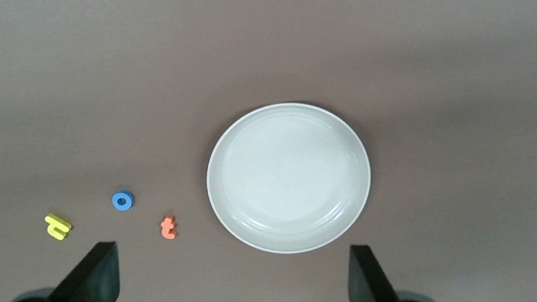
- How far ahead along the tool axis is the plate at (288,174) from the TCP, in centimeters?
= 32.7
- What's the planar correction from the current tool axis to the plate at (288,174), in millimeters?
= 46 right and 59 down
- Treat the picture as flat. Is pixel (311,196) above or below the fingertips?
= above
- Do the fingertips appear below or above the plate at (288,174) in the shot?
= below
